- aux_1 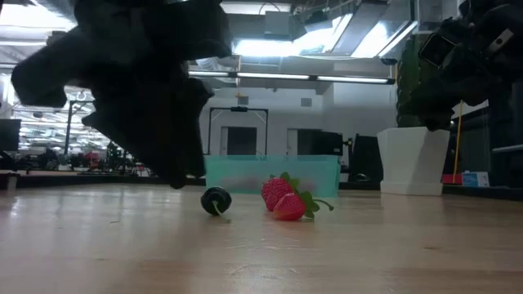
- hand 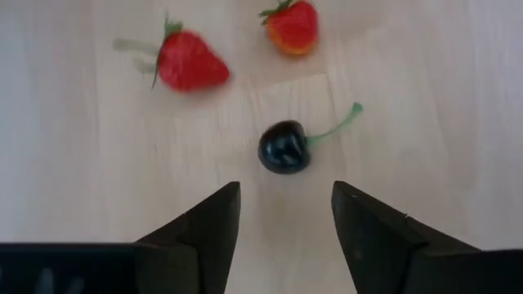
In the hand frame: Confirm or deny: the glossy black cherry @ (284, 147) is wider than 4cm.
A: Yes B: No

B

